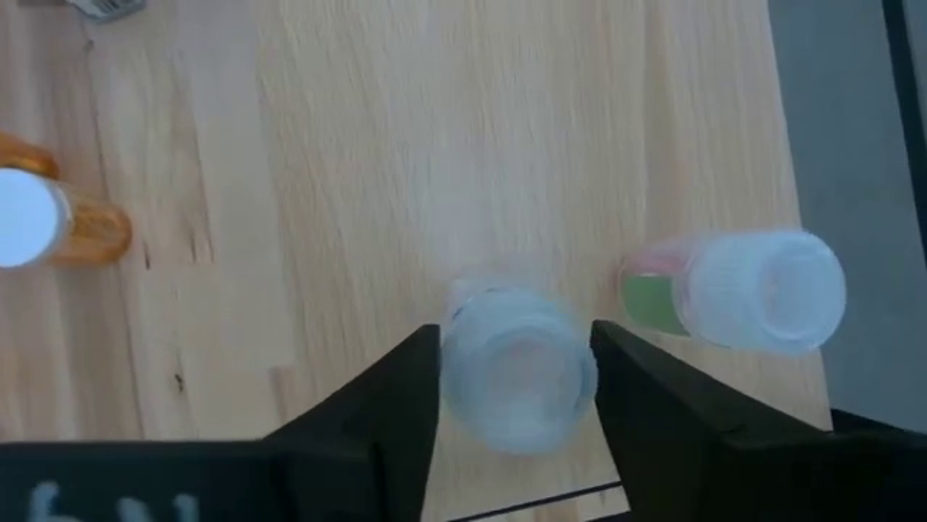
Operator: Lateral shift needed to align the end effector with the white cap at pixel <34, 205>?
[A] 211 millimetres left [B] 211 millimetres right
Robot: A
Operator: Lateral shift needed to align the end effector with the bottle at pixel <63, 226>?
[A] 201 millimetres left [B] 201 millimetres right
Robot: A
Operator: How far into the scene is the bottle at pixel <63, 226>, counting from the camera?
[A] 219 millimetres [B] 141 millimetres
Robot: A
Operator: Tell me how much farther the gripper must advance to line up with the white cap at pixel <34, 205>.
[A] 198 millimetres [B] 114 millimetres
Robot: B
